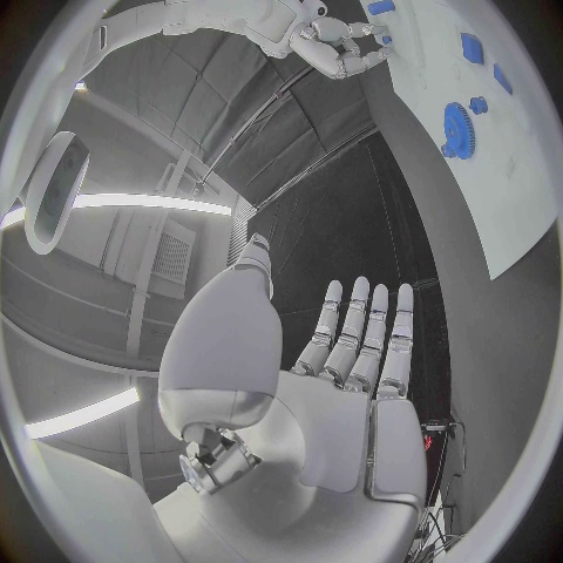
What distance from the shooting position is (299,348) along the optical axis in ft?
2.834

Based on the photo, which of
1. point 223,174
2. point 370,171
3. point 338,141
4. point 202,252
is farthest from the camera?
point 202,252

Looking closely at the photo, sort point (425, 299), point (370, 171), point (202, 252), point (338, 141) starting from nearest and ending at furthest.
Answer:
1. point (425, 299)
2. point (370, 171)
3. point (338, 141)
4. point (202, 252)

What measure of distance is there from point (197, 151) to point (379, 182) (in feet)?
4.356

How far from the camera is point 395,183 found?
25.98 inches

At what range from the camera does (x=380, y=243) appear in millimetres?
716

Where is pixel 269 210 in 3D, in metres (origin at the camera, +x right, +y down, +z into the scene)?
(-0.126, -0.466, 1.232)

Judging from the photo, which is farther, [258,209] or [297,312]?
[258,209]

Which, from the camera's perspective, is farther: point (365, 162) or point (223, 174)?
point (223, 174)

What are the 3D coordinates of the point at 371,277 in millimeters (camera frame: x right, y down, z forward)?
(433, -21, 729)

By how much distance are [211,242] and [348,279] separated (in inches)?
86.28

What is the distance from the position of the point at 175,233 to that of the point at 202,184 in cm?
136.0

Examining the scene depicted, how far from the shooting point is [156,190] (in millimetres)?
1802

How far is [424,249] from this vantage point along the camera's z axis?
1.940ft

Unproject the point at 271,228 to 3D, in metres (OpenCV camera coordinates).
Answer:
(-0.101, -0.331, 1.179)

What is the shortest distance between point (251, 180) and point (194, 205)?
0.703m

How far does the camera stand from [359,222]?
30.81 inches

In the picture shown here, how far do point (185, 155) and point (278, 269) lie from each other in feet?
8.285

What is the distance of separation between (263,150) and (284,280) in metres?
0.828

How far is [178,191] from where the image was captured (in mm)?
2105

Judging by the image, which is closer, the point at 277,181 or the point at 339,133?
the point at 339,133

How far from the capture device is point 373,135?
29.08 inches

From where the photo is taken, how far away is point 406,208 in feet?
2.085
